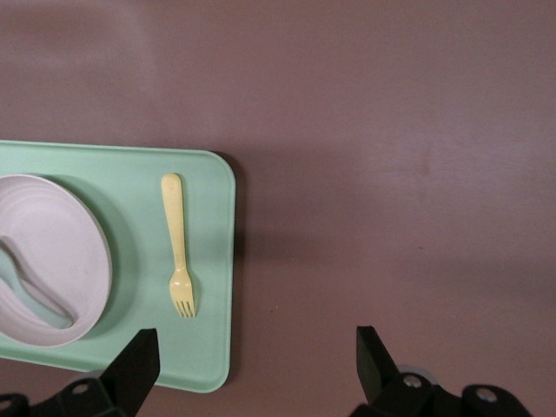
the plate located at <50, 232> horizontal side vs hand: Left.
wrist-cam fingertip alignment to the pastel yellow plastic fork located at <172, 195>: Left by 3.9 in and up by 2.1 in.
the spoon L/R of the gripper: Left.
